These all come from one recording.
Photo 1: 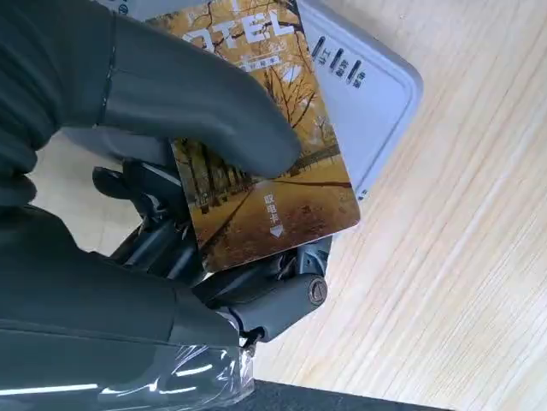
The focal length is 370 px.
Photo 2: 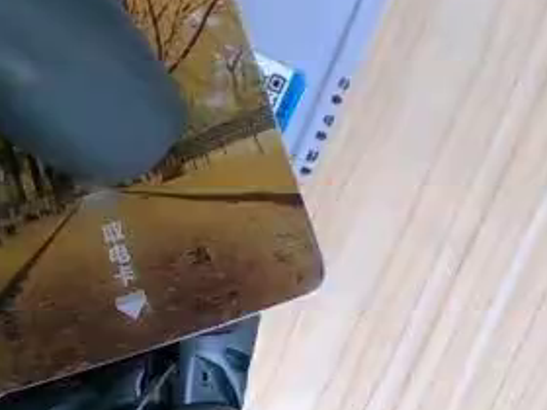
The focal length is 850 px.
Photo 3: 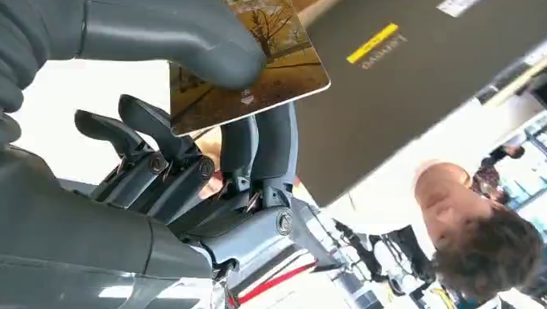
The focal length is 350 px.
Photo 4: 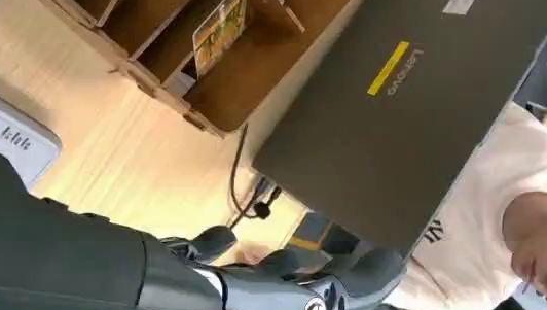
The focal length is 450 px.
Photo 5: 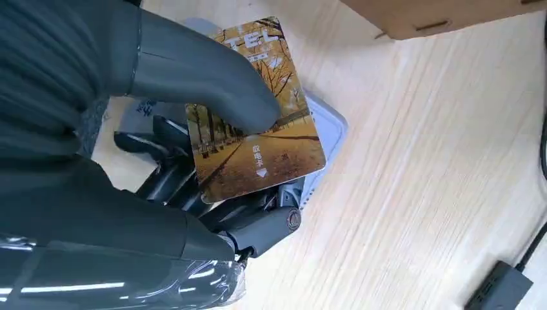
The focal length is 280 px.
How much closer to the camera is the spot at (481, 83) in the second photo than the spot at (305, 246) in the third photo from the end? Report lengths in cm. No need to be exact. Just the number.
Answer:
353
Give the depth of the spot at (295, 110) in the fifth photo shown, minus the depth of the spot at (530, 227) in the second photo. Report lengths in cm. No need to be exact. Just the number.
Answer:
-11
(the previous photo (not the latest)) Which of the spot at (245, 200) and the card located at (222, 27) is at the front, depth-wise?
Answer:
card located at (222, 27)
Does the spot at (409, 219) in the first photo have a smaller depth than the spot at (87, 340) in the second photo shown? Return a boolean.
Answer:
False
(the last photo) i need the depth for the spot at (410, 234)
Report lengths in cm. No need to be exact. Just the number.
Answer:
26
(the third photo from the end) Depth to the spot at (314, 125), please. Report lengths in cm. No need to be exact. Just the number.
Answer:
44
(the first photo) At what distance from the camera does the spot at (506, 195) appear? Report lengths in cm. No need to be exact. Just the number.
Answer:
19
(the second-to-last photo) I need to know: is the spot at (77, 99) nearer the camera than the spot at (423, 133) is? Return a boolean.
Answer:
True
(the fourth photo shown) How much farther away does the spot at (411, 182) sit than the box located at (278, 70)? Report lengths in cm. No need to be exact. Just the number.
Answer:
9
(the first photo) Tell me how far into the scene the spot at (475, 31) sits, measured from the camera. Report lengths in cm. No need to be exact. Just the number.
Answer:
16
